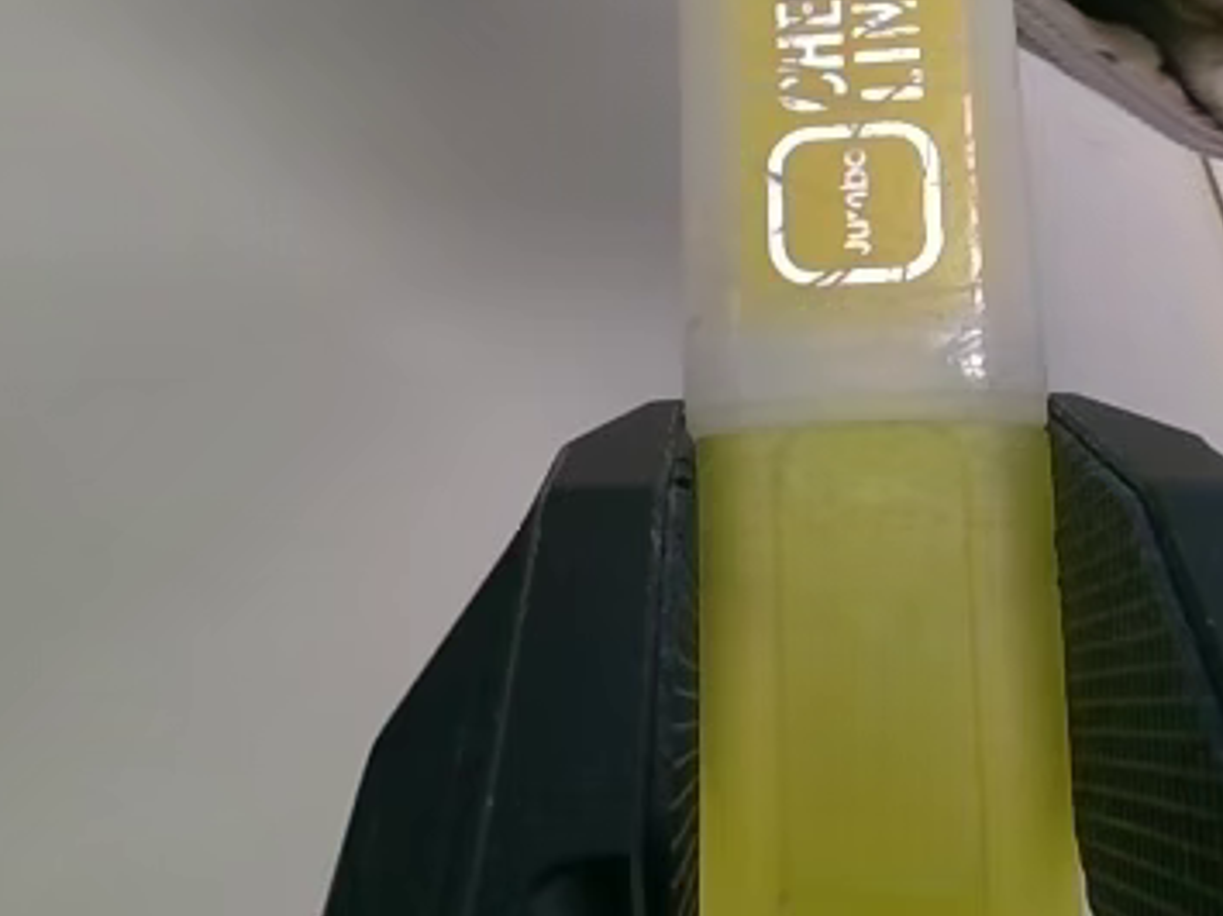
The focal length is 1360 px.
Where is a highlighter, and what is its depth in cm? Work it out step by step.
Pixel: (866, 373)
Endpoints: (686, 258), (1026, 247)
Apparent span = √((1026 - 686)² + (258 - 247)²) = 340 px
Physical span ≈ 2.3 cm
Distance from the camera = focal length × physical span / apparent span = 1360 × 2.3 / 340 = 9.2 cm
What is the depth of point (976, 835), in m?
0.084
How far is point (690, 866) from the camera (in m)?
0.069
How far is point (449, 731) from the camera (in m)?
0.063
